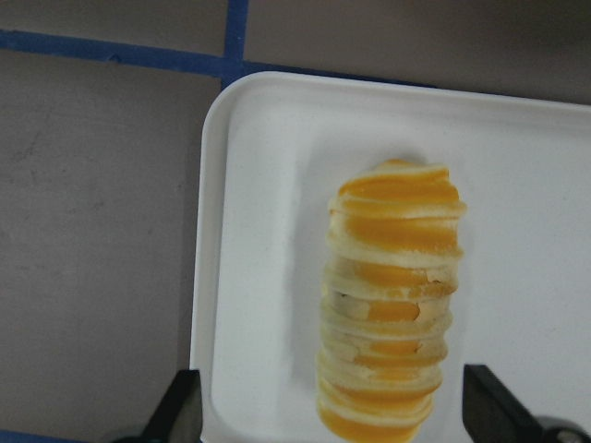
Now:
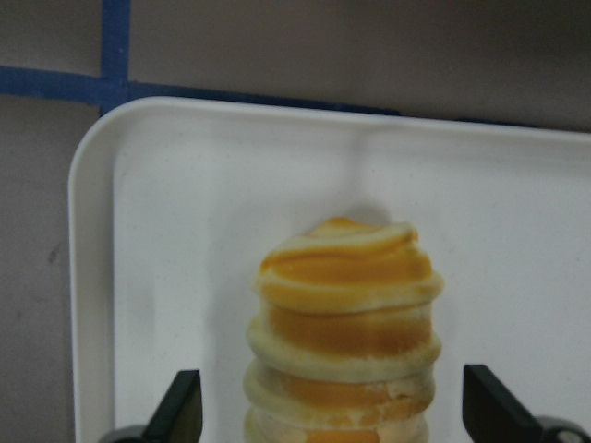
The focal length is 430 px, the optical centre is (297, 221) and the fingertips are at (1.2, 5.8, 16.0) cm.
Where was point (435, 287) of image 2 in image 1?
[461, 207]
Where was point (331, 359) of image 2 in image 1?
[390, 251]
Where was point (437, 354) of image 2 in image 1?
[460, 256]
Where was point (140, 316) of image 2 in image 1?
[241, 234]
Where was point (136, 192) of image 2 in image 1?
[244, 141]
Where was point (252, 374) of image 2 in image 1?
[329, 268]
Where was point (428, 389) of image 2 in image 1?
[453, 280]
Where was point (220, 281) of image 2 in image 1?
[301, 209]
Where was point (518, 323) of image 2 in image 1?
[519, 245]
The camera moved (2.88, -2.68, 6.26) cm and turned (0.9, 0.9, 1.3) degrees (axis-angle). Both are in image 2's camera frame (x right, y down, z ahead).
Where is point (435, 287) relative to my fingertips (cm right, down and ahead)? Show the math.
Match in image 1: (461, 207)
Lens distortion: small
Without the rotation = (461, 207) rotated by (-0.9, -0.9, -1.3) degrees = (453, 210)
Parallax in y = 210 − 287 = -77 px
Pixels from centre = 210 − 221 = -11 px
Depth = (focal length × move down − pixels from centre × move ahead) / parallax = (430 × (-2.68) − (-11) × 6.26) / (-77) = (-1152.4 − (-68.86)) / (-77) = -1083.54 / (-77) = 14.1 cm
Right of the camera = (x − centre x) × depth / focal length = (435 − 297) × 14.1 / 430 = 4.5 cm
Down from the camera = (y − centre y) × depth / focal length = (287 − 221) × 14.1 / 430 = 2.2 cm
From the fingertips = (right, down, depth) − fingertips = (4.5, 2.2, 14.1) − (1.2, 5.8, 16.0) = (3.3, -3.6, -1.9) cm
Between the fingers? no
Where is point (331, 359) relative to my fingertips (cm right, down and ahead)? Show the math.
Match in image 1: (390, 251)
Lens distortion: small
Without the rotation = (390, 251) rotated by (-0.9, -0.9, -1.3) degrees = (384, 256)
Parallax in y = 256 − 359 = -103 px
Pixels from centre = 256 − 221 = 35 px
Depth = (focal length × move down − pixels from centre × move ahead) / parallax = (430 × (-2.68) − 35 × 6.26) / (-103) = (-1152.4 − 219.1) / (-103) = -1371.5 / (-103) = 13.3 cm
Right of the camera = (x − centre x) × depth / focal length = (331 − 297) × 13.3 / 430 = 1.1 cm
Down from the camera = (y − centre y) × depth / focal length = (359 − 221) × 13.3 / 430 = 4.3 cm
From the fingertips = (right, down, depth) − fingertips = (1.1, 4.3, 13.3) − (1.2, 5.8, 16.0) = (-0.1, -1.5, -2.7) cm
Between the fingers? maybe
